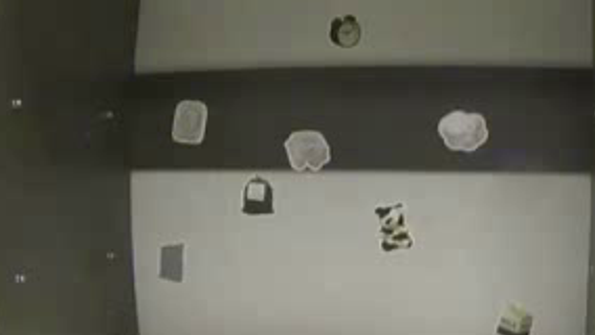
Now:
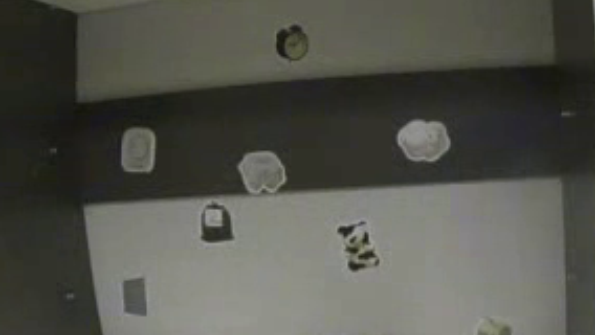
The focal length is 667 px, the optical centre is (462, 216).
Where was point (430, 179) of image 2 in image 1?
[466, 167]
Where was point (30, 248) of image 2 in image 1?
[76, 207]
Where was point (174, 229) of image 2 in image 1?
[217, 200]
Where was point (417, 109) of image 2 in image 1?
[459, 101]
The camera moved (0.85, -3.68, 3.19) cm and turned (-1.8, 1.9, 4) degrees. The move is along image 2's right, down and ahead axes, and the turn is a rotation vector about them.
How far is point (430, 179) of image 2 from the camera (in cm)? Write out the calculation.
Same point in image 1: (466, 167)
Lens distortion: too large to triangulate
Depth by eye ≈ 65.7 cm
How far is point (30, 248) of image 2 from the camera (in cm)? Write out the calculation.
Same point in image 1: (76, 207)
Lens distortion: too large to triangulate
Depth by eye ≈ 53.5 cm
